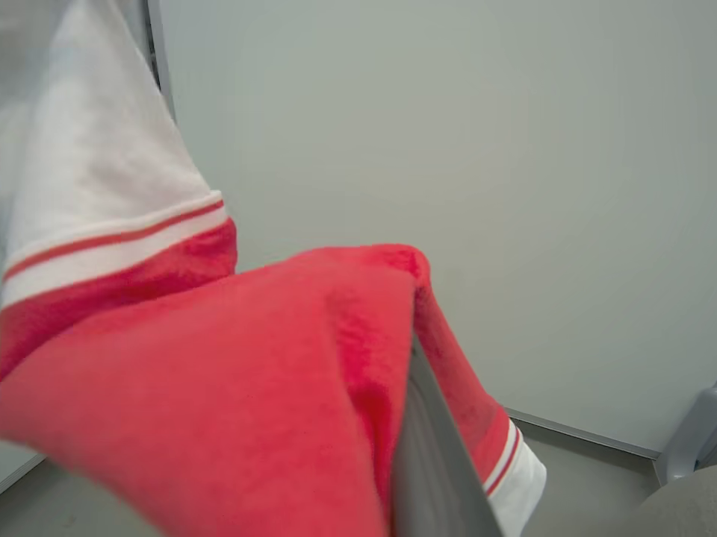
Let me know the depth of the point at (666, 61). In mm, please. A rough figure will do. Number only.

391

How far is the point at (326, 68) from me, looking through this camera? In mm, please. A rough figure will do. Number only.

529

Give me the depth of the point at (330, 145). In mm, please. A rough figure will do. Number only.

580

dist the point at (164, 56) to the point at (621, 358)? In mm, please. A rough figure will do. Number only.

888

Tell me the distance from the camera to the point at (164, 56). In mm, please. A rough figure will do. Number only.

610

